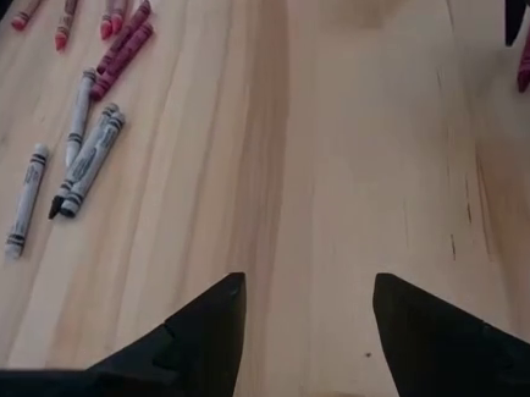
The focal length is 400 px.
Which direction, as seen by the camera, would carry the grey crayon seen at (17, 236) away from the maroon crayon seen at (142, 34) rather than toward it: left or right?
left
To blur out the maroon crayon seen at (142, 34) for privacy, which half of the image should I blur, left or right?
left
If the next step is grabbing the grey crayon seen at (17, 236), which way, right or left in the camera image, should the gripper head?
left
